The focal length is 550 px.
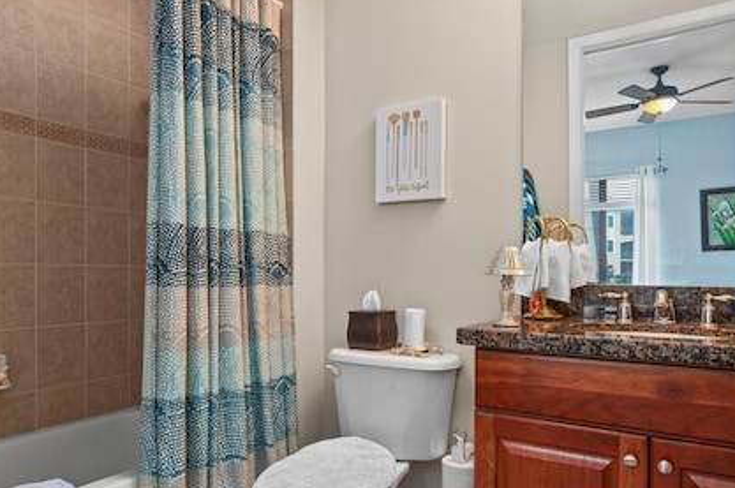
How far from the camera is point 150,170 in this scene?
5.58 ft

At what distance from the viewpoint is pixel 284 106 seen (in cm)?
226

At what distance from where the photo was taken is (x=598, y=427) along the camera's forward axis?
122cm

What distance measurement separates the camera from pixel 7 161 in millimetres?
2083

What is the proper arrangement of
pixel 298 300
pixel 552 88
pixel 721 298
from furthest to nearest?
pixel 298 300, pixel 552 88, pixel 721 298

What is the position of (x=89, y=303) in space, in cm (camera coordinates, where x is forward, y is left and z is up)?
(232, 120, -26)

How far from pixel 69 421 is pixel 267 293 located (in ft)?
3.41

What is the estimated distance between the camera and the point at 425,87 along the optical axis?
7.02ft

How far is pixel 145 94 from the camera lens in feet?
8.59

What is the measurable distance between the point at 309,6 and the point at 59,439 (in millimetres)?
2017

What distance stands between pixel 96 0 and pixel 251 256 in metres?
1.43

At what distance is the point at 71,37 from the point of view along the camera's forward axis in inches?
91.3

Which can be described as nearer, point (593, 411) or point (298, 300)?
point (593, 411)

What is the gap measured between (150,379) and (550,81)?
1.62 metres

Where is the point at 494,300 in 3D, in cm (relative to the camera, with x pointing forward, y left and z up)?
(197, -45, -21)

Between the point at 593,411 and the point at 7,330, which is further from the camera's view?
the point at 7,330

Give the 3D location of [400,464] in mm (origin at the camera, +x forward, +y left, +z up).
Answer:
(1877, -116, -773)

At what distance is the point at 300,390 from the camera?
2.22 meters

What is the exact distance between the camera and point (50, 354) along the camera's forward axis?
217 centimetres

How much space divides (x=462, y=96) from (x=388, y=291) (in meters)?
0.79

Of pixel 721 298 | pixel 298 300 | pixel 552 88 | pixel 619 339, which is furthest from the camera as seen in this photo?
pixel 298 300

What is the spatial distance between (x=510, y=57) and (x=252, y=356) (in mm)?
1413
